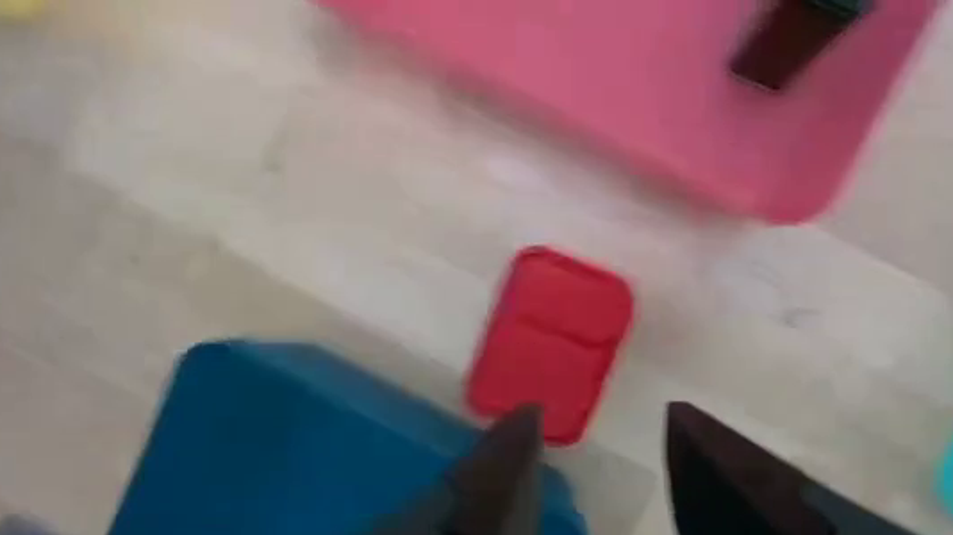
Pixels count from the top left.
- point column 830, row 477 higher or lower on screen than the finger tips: Lower
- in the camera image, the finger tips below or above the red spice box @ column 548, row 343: Below
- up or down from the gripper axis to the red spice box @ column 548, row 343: Down
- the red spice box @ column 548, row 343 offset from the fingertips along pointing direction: 0.094 metres
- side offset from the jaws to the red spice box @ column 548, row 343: Left by 0.011 metres
